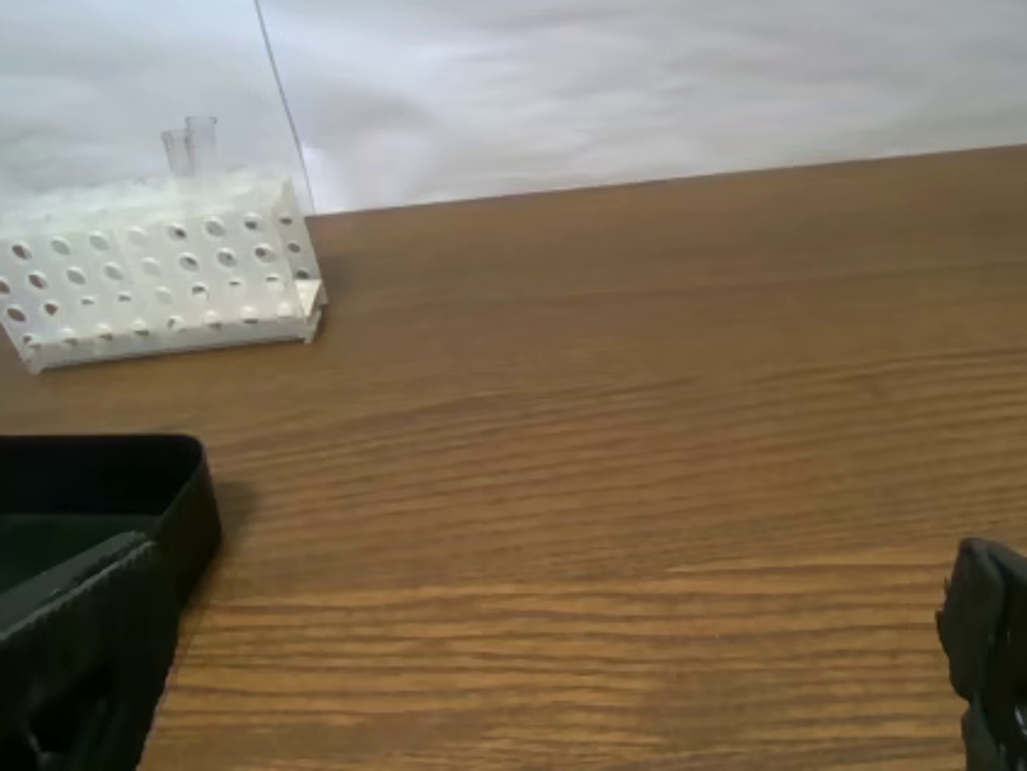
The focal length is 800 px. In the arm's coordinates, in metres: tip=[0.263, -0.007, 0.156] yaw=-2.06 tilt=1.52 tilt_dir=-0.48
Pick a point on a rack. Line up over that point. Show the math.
Rack: pixel (147, 273)
Spot straight below the gripper: below the picture
Gap right in the picture ≈ -0.253 m
Gap up in the picture ≈ 0.337 m
Picture right, in the arm's axes = (cos(yaw), sin(yaw)) = (cos(-2.06), sin(-2.06)) = (-0.470, -0.883)
Picture up, in the arm's axes = (-sin(yaw), cos(yaw)) = (0.883, -0.470)
Move = gap right × picture right + gap up × picture up = -0.253 × (-0.470, -0.883) + 0.337 × (0.883, -0.470) = (0.416, 0.065) m
New position = tip + move = (0.263, -0.007) + (0.416, 0.065) = (0.679, 0.058) m
Distance to move = √(0.416² + 0.065²) = 0.421 m
Lined up to begin with (within 0.02 m)? 0.421 ≥ 0.02, so no
